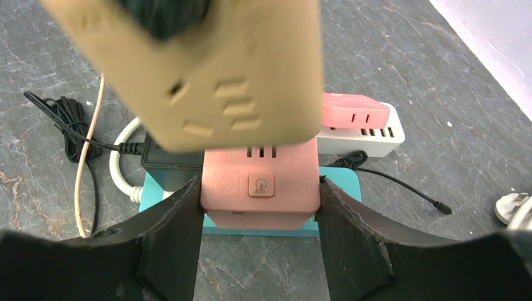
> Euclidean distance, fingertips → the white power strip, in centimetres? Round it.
13 cm
